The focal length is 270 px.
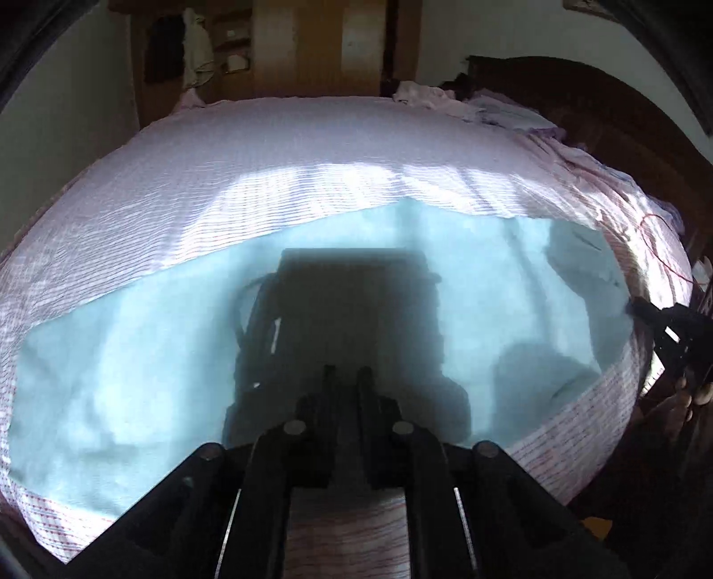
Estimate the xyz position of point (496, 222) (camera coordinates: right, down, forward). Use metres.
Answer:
(0.163, -0.089, 0.255)

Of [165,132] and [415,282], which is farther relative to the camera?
[165,132]

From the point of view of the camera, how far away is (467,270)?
0.200 meters

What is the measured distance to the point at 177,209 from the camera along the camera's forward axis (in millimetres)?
258

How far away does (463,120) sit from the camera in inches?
34.25

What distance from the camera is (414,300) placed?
17.6cm

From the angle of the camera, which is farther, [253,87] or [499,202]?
[253,87]

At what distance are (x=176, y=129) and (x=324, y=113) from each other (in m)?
0.499

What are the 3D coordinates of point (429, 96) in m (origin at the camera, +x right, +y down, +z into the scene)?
(0.475, -1.172, 1.160)

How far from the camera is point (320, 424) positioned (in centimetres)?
8.2

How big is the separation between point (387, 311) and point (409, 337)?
0.072ft

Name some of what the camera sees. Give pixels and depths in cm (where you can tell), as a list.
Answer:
- pants (133, 356)
- wooden wardrobe (312, 45)
- bed sheet (312, 156): 37.0 cm

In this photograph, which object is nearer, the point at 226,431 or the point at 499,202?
the point at 226,431

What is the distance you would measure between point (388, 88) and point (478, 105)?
4.603 feet

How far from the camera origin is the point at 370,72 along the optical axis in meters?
2.099

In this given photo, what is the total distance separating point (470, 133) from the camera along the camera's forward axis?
64.8cm

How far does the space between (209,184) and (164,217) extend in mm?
84

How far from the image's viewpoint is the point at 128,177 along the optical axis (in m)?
0.355
